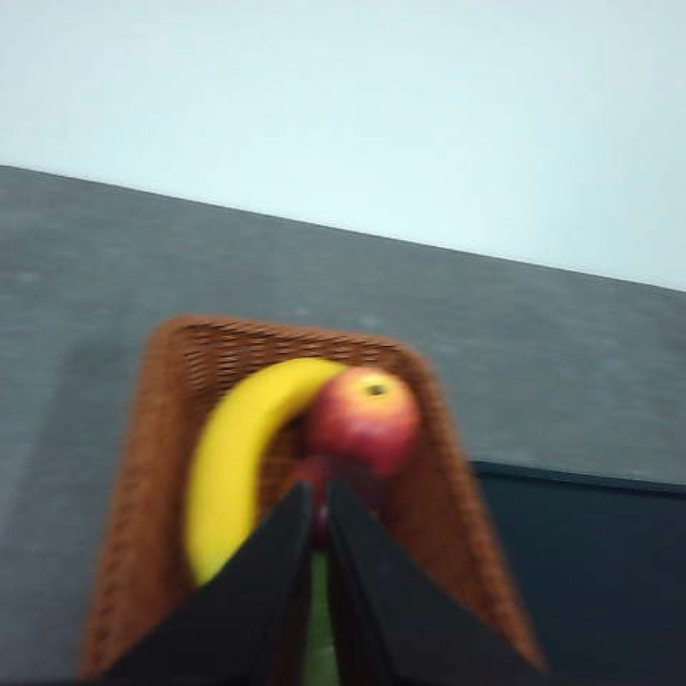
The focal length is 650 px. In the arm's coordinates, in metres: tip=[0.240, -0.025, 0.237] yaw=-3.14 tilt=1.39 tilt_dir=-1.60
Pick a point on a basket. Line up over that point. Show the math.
Basket: pixel (143, 470)
Where the gripper would land: below the picture
Error right in the picture ≈ -0.061 m
Error up in the picture ≈ 0.156 m
Picture right, in the arm's axes = (cos(yaw), sin(yaw)) = (cos(-3.14), sin(-3.14)) = (-1.000, -0.002)
Picture up, in the arm's axes = (-sin(yaw), cos(yaw)) = (0.002, -1.000)
Move = error right × picture right + error up × picture up = -0.061 × (-1.000, -0.002) + 0.156 × (0.002, -1.000) = (0.061, -0.156) m
New position = tip + move = (0.240, -0.025) + (0.061, -0.156) = (0.301, -0.181) m
Distance to move = √(0.061² + (-0.156)²) = 0.168 m
Already lined up (within 0.02 m)? 0.168 ≥ 0.02, so no
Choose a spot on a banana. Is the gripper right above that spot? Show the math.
Banana: pixel (230, 465)
Where the gripper would land: below the picture
Error right in the picture ≈ -0.019 m
Error up in the picture ≈ 0.178 m
Picture right, in the arm's axes = (cos(yaw), sin(yaw)) = (cos(-3.14), sin(-3.14)) = (-1.000, -0.002)
Picture up, in the arm's axes = (-sin(yaw), cos(yaw)) = (0.002, -1.000)
Move = error right × picture right + error up × picture up = -0.019 × (-1.000, -0.002) + 0.178 × (0.002, -1.000) = (0.019, -0.178) m
New position = tip + move = (0.240, -0.025) + (0.019, -0.178) = (0.259, -0.203) m
Distance to move = √(0.019² + (-0.178)²) = 0.179 m
Lined up (within 0.02 m)? 0.179 ≥ 0.02, so no
